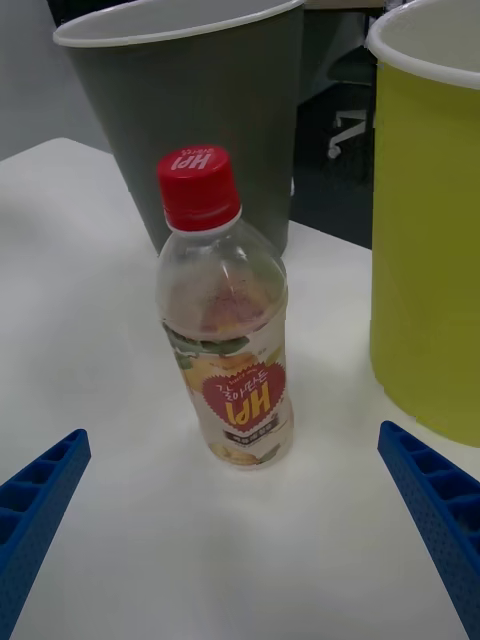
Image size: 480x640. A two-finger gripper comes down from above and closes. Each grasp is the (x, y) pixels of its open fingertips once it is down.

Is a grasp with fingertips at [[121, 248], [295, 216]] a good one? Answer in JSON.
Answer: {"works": true}

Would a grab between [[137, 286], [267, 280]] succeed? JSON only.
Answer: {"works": false, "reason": "misses"}

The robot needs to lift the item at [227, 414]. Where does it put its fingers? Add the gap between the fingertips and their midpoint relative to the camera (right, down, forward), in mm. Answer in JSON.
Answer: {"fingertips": [[150, 241], [265, 230]], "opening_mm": 49, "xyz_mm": [-12, -37, 165]}

